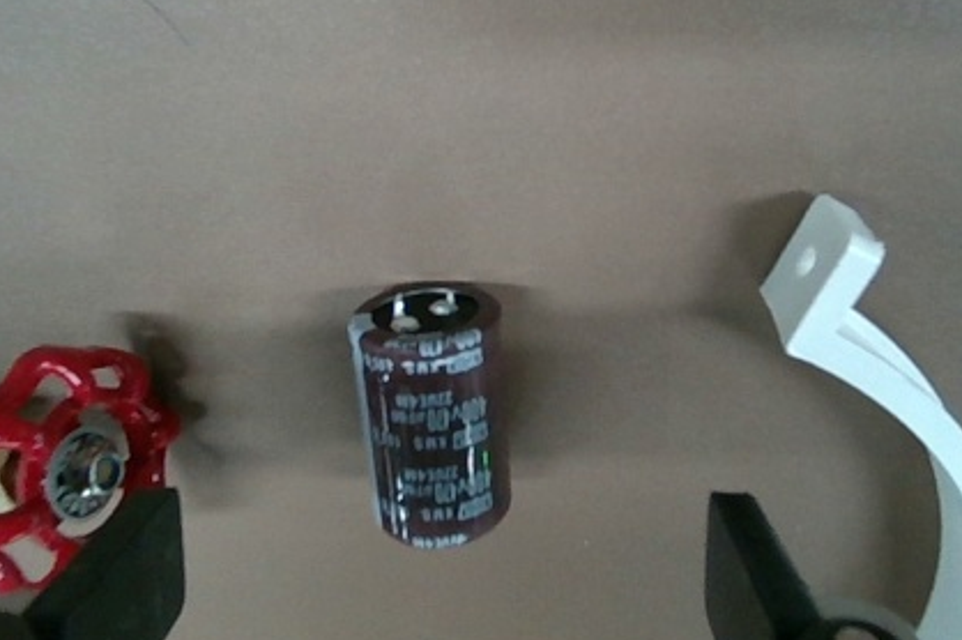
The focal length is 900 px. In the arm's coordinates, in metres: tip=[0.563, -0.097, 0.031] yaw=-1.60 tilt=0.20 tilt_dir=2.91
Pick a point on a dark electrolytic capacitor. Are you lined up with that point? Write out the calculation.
Dark electrolytic capacitor: pixel (431, 413)
Going straight down, the gripper lands at: (449, 506)
Error right in the picture: about -0.003 m
Error up in the picture: about 0.021 m
Picture right, in the arm's axes = (cos(yaw), sin(yaw)) = (cos(-1.60), sin(-1.60)) = (-0.029, -1.000)
Picture up, in the arm's axes = (-sin(yaw), cos(yaw)) = (1.000, -0.029)
Move = error right * picture right + error up * picture up = -0.003 * (-0.029, -1.000) + 0.021 * (1.000, -0.029) = (0.021, 0.002) m
New position = tip + move = (0.563, -0.097) + (0.021, 0.002) = (0.584, -0.095) m
Length of the move = sqrt(0.021^2 + 0.002^2) = 0.021 m
Lined up (within 0.02 m)? 0.021 >= 0.02, so no
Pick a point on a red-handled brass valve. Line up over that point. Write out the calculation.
Red-handled brass valve: pixel (24, 463)
Going straight down, the gripper lands at: (449, 506)
Error right in the picture: about -0.077 m
Error up in the picture: about 0.015 m
Picture right, in the arm's axes = (cos(yaw), sin(yaw)) = (cos(-1.60), sin(-1.60)) = (-0.029, -1.000)
Picture up, in the arm's axes = (-sin(yaw), cos(yaw)) = (1.000, -0.029)
Move = error right * picture right + error up * picture up = -0.077 * (-0.029, -1.000) + 0.015 * (1.000, -0.029) = (0.017, 0.077) m
New position = tip + move = (0.563, -0.097) + (0.017, 0.077) = (0.580, -0.020) m
Length of the move = sqrt(0.017^2 + 0.077^2) = 0.079 m
Lined up to begin with (within 0.02 m)? 0.079 >= 0.02, so no
